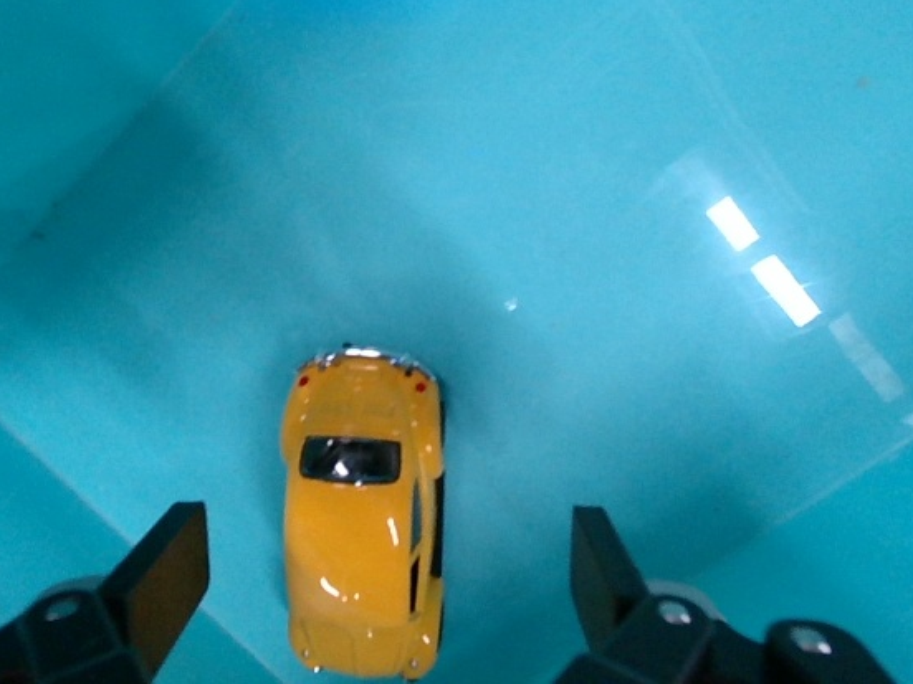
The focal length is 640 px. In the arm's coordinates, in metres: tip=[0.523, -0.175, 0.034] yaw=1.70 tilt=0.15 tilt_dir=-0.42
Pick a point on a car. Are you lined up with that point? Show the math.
Car: pixel (361, 443)
Spot straight below the gripper: (396, 516)
Error right in the image: about -0.009 m
Error up in the image: about 0.019 m
Image right, in the arm's axes = (cos(yaw), sin(yaw)) = (cos(1.70), sin(1.70)) = (-0.129, 0.992)
Image up, in the arm's axes = (-sin(yaw), cos(yaw)) = (-0.992, -0.129)
Move = error right * image right + error up * image up = -0.009 * (-0.129, 0.992) + 0.019 * (-0.992, -0.129) = (-0.018, -0.011) m
Target = tip + move = (0.523, -0.175) + (-0.018, -0.011) = (0.505, -0.186) m
Distance to move = sqrt((-0.018)^2 + (-0.011)^2) = 0.021 m
Lined up (within 0.02 m)? 0.021 >= 0.02, so no
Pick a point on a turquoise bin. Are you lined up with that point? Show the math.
Turquoise bin: pixel (607, 154)
Spot straight below the gripper: (396, 516)
Error right in the image: about 0.056 m
Error up in the image: about 0.091 m
Image right, in the arm's axes = (cos(yaw), sin(yaw)) = (cos(1.70), sin(1.70)) = (-0.129, 0.992)
Image up, in the arm's axes = (-sin(yaw), cos(yaw)) = (-0.992, -0.129)
Move = error right * image right + error up * image up = 0.056 * (-0.129, 0.992) + 0.091 * (-0.992, -0.129) = (-0.097, 0.044) m
Target = tip + move = (0.523, -0.175) + (-0.097, 0.044) = (0.426, -0.131) m
Distance to move = sqrt((-0.097)^2 + 0.044^2) = 0.107 m
Lined up (within 0.02 m)? 0.107 >= 0.02, so no
